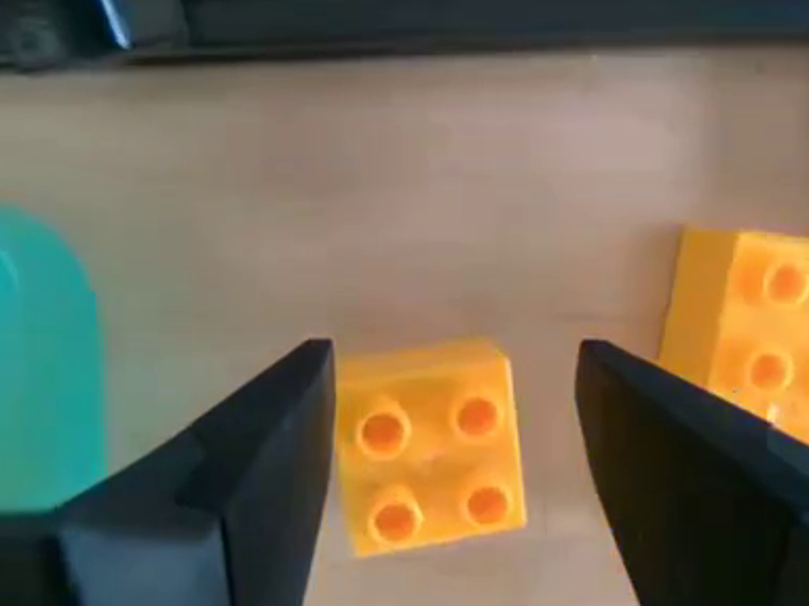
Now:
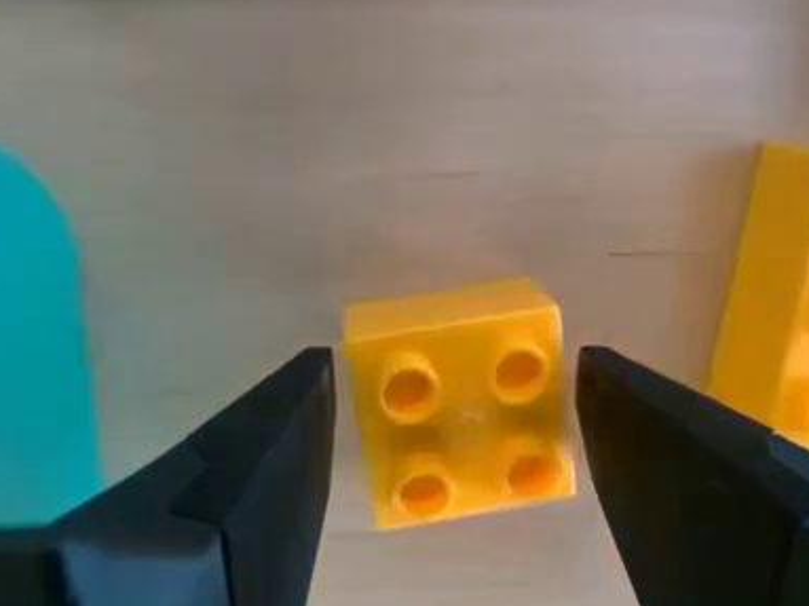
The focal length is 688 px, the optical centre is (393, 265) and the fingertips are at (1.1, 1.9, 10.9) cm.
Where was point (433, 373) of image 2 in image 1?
[404, 417]
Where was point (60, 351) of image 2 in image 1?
[83, 397]
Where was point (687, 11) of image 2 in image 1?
[618, 117]
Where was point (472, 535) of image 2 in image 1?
[435, 565]
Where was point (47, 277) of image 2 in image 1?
[76, 333]
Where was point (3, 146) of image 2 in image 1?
[40, 220]
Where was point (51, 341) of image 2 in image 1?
[77, 388]
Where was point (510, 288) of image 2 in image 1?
[469, 345]
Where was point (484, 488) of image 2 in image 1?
[447, 517]
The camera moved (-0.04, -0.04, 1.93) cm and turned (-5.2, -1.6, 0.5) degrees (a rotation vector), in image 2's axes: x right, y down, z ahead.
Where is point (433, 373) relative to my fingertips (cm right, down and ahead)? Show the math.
Match in image 1: (404, 417)
Lens distortion: small
With the camera's turn undone = (404, 417) rotated by (5.2, 1.6, -0.5) degrees = (424, 353)
Disparity in y = 353 − 373 = -20 px
Pixels from centre = 353 − 265 = 88 px
Depth = (focal length × move down − pixels from centre × move ahead) ÷ disparity = (688 × (-0.04) − 88 × 1.93) ÷ (-20) = (-27.52 − 169.84) ÷ (-20) = -197.36 ÷ (-20) = 9.9 cm
Right of the camera = (x − centre x) × depth ÷ focal length = (433 − 393) × 9.9 ÷ 688 = 0.6 cm
Down from the camera = (y − centre y) × depth ÷ focal length = (373 − 265) × 9.9 ÷ 688 = 1.6 cm
From the fingertips = (right, down, depth) − fingertips = (0.6, 1.6, 9.9) − (1.1, 1.9, 10.9) = (-0.5, -0.3, -1.0) cm
Between the fingers? yes
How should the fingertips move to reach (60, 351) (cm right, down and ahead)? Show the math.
Match in image 1: (83, 397)
Lens distortion: small
With the camera's turn undone = (83, 397) rotated by (5.2, 1.6, -0.5) degrees = (111, 335)
Disparity in x = 111 − 60 = 51 px
Pixels from centre = 111 − 393 = -282 px
Depth = (focal length × move right − pixels from centre × move ahead) ÷ disparity = (688 × (-0.04) − (-282) × 1.93) ÷ 51 = (-27.52 − (-544.26)) ÷ 51 = 516.74 ÷ 51 = 10.1 cm
Right of the camera = (x − centre x) × depth ÷ focal length = (60 − 393) × 10.1 ÷ 688 = -4.9 cm
Down from the camera = (y − centre y) × depth ÷ focal length = (351 − 265) × 10.1 ÷ 688 = 1.3 cm
From the fingertips = (right, down, depth) − fingertips = (-4.9, 1.3, 10.1) − (1.1, 1.9, 10.9) = (-6.0, -0.6, -0.8) cm
Between the fingers? no
